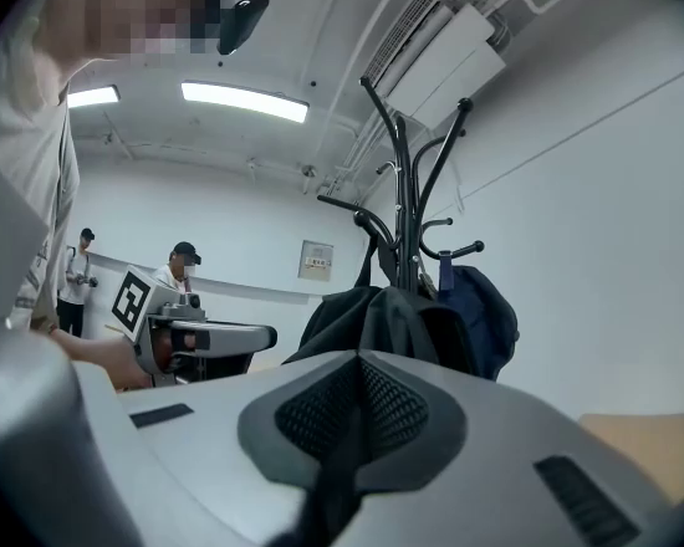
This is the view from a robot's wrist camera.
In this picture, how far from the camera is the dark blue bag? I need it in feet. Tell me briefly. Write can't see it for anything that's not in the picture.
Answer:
In camera coordinates, the dark blue bag has a depth of 0.8 ft.
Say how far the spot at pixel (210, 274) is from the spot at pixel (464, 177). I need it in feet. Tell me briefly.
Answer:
Between the spot at pixel (210, 274) and the spot at pixel (464, 177), the distance is 9.4 ft.
